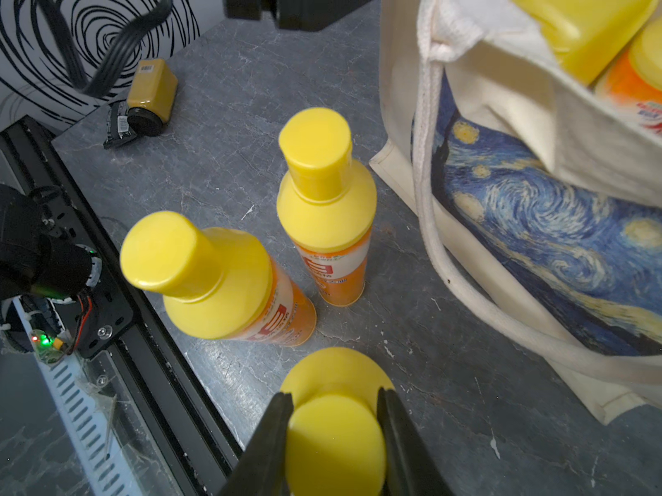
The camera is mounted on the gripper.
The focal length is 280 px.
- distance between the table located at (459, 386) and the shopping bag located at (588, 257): 0.170m
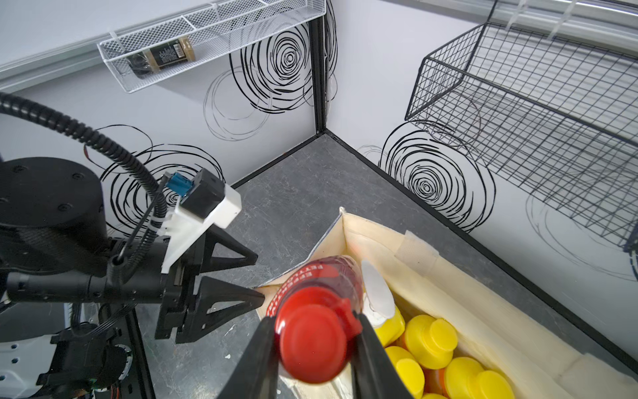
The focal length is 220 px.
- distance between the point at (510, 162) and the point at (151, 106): 0.764m
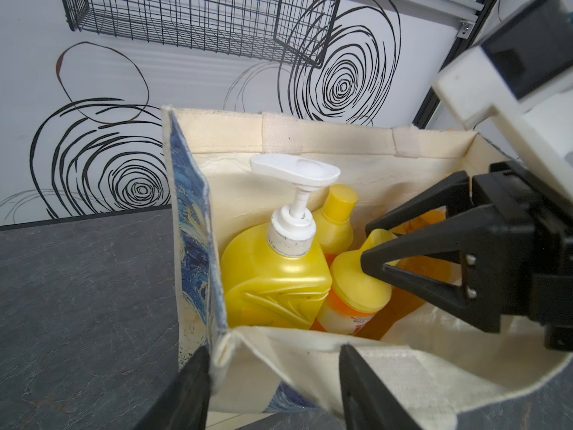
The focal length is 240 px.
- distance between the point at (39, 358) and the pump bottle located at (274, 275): 0.330m
